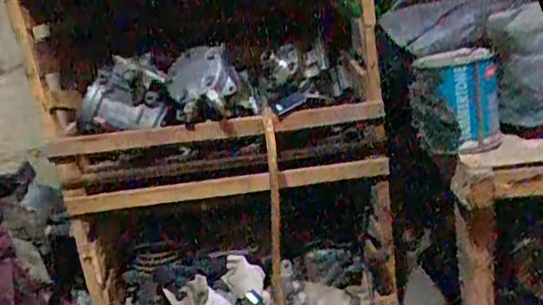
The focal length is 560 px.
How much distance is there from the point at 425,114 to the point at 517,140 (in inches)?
5.05

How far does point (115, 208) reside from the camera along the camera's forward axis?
99.2 cm

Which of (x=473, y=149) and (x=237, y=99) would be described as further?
(x=237, y=99)

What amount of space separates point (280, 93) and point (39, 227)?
55.6cm

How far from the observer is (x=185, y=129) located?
3.119 ft

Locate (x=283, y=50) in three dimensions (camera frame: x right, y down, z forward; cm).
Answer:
(2.0, -17.7, 97.4)

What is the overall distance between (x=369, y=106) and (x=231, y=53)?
0.251 m

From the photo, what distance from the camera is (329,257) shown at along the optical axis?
1.200 metres

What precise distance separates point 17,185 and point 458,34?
87.6cm

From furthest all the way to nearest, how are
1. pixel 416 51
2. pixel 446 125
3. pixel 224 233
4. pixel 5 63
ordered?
pixel 5 63 → pixel 224 233 → pixel 416 51 → pixel 446 125

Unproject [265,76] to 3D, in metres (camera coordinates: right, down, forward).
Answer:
(-0.011, -0.131, 0.970)

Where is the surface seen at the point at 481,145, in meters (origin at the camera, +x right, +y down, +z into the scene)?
(0.278, -0.009, 0.747)

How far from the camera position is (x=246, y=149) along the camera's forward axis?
1018 mm

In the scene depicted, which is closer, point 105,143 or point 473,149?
point 473,149

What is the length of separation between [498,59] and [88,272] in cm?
80.5

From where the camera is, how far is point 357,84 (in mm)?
1010

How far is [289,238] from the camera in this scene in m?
1.162

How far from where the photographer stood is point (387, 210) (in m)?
1.052

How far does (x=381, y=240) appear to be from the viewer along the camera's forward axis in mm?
1080

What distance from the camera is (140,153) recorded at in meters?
0.973

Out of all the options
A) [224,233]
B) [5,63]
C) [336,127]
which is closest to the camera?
[336,127]

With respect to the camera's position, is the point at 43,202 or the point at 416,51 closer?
the point at 416,51

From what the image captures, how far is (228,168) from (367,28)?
1.153 feet
